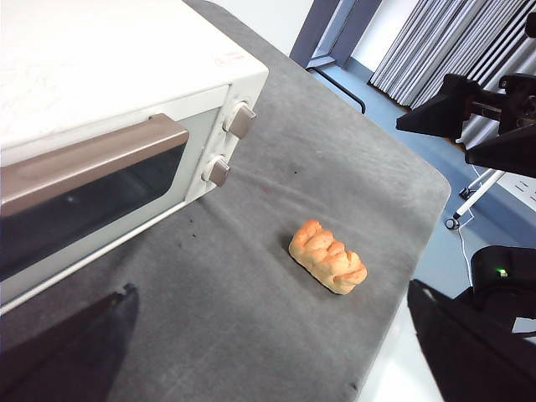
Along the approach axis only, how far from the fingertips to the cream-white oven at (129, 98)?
16.0 cm
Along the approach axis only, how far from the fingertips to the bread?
31.2 cm
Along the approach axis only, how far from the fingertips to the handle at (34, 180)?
8.4 cm
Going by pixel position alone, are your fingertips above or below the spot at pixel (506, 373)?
above
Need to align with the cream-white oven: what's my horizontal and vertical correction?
left: 9.8 cm; up: 4.6 cm
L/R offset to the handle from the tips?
left: 12.5 cm
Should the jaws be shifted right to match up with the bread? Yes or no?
yes
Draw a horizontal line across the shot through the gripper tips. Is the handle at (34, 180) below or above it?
above
